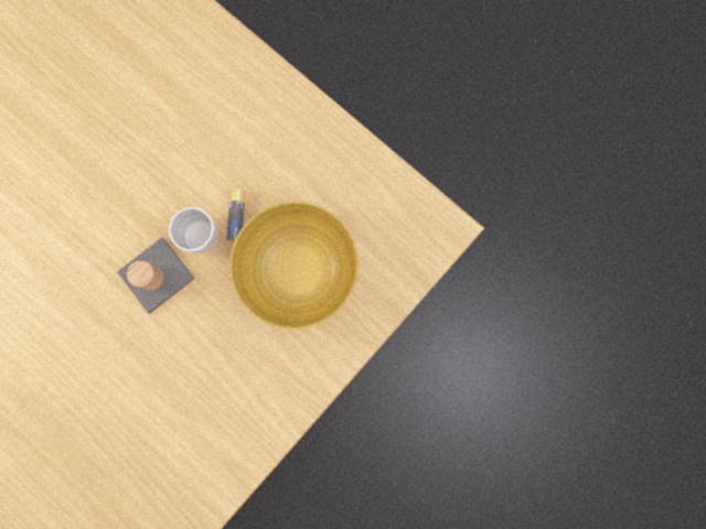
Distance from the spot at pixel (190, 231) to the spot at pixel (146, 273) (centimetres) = 9.2 cm
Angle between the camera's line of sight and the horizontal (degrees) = 82 degrees
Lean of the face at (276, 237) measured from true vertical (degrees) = 52 degrees
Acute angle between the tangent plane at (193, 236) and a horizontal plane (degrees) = 0 degrees
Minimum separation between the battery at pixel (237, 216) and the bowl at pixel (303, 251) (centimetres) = 2.1 cm
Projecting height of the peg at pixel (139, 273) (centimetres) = 4.5 cm
